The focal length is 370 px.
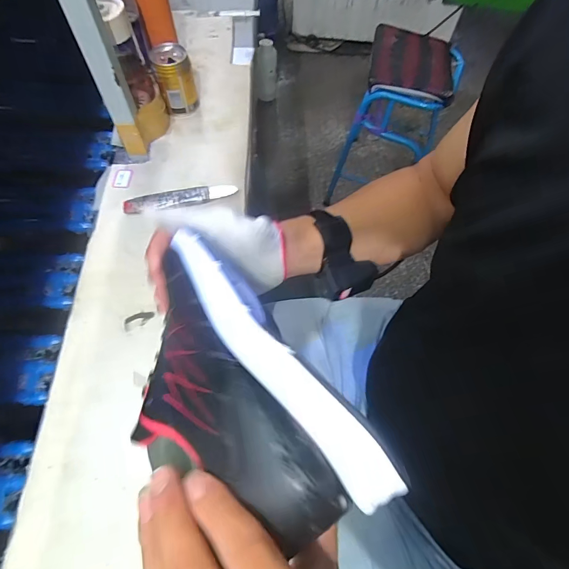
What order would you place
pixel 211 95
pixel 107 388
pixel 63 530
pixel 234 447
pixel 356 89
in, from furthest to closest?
pixel 356 89, pixel 211 95, pixel 107 388, pixel 63 530, pixel 234 447

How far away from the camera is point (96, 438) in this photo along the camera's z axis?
16.36 inches

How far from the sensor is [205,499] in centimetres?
18.4

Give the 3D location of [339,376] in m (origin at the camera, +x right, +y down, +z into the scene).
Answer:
(0.084, 0.138, 0.564)

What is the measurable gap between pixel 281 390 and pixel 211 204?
0.420 m

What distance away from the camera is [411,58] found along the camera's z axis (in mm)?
1127

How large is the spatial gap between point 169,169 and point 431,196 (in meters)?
0.392

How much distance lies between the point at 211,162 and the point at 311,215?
0.268m

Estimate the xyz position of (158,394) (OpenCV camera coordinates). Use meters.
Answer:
(-0.082, 0.073, 0.245)

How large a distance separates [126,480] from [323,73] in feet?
6.269

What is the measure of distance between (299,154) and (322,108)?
0.979 ft

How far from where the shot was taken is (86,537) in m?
0.371

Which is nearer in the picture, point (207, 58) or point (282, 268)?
point (282, 268)

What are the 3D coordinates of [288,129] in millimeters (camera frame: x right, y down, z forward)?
(15, -671, 1615)

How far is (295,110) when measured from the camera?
5.457 ft

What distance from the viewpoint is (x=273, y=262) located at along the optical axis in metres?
0.372

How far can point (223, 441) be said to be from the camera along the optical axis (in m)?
0.199

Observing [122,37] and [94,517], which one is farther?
[122,37]

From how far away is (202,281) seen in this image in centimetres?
25.4

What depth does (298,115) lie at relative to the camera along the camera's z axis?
5.431 ft

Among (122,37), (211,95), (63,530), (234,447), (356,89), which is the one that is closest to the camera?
(234,447)

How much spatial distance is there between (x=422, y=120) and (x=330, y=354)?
1.404m

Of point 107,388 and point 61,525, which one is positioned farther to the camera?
point 107,388
